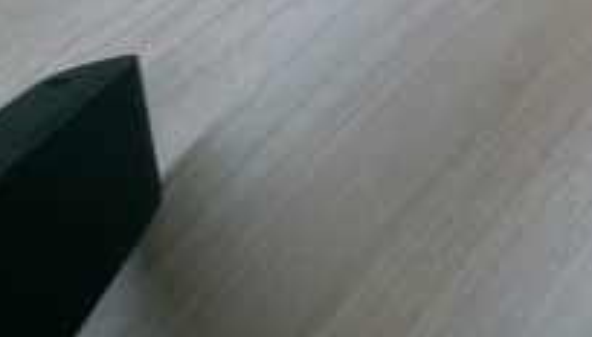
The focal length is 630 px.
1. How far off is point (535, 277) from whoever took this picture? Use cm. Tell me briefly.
8.9 cm, roughly.
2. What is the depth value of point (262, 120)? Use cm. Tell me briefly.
Its depth is about 10.3 cm.
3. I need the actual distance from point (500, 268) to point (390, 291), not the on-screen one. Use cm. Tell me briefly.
I get 1.7 cm.
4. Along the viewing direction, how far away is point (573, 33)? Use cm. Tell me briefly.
Roughly 9.9 cm.
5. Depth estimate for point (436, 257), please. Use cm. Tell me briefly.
9.3 cm, roughly.
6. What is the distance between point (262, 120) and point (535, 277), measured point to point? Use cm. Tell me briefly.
About 4.9 cm, straight-line.
